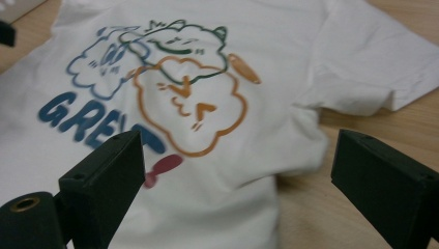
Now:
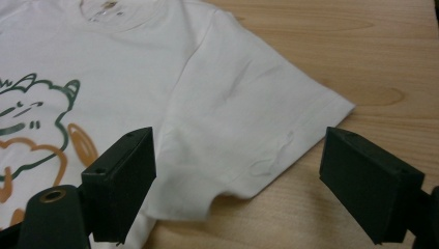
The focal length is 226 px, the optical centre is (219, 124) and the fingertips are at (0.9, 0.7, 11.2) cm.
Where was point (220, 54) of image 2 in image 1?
[350, 19]
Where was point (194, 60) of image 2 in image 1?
[328, 21]
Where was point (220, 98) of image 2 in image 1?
[355, 48]
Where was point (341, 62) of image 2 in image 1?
out of view
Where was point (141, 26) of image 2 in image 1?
out of view
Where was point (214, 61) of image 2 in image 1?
[347, 24]
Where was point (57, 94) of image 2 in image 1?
[208, 35]
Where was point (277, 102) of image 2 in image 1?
[404, 56]
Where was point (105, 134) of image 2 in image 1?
[260, 63]
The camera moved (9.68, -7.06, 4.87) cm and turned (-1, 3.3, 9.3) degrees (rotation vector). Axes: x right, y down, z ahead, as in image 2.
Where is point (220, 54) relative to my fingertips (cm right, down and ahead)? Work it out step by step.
In image 1: (350, 19)
Lens distortion: small
Corrected for the turn = (350, 19) rotated by (1, -3.3, -9.3) degrees = (316, -1)
Shift in x = 316 − 220 = 96 px
Pixels from centre = 316 − 219 = 97 px
Depth = (focal length × move right − pixels from centre × move ahead) / shift = (226 × 9.68 − 97 × 4.87) / 96 = (2187.68 − 472.39) / 96 = 1715.29 / 96 = 17.9 cm
Right of the camera = (x − centre x) × depth / focal length = (220 − 219) × 17.9 / 226 = 0.1 cm
Down from the camera = (y − centre y) × depth / focal length = (54 − 124) × 17.9 / 226 = -5.5 cm
From the fingertips = (right, down, depth) − fingertips = (0.1, -5.5, 17.9) − (0.9, 0.7, 11.2) = (-0.8, -6.2, 6.7) cm
Would closing now pinch that exact spot? no
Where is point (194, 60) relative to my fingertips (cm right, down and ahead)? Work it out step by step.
In image 1: (328, 21)
Lens distortion: small
Corrected for the turn = (328, 21) rotated by (1, -3.3, -9.3) degrees = (295, 4)
Shift in x = 295 − 194 = 101 px
Pixels from centre = 295 − 219 = 76 px
Depth = (focal length × move right − pixels from centre × move ahead) / shift = (226 × 9.68 − 76 × 4.87) / 101 = (2187.68 − 370.12) / 101 = 1817.56 / 101 = 18.0 cm
Right of the camera = (x − centre x) × depth / focal length = (194 − 219) × 18.0 / 226 = -2.0 cm
Down from the camera = (y − centre y) × depth / focal length = (60 − 124) × 18.0 / 226 = -5.1 cm
From the fingertips = (right, down, depth) − fingertips = (-2.0, -5.1, 18.0) − (0.9, 0.7, 11.2) = (-2.9, -5.8, 6.8) cm
Would closing now pinch that exact spot? no
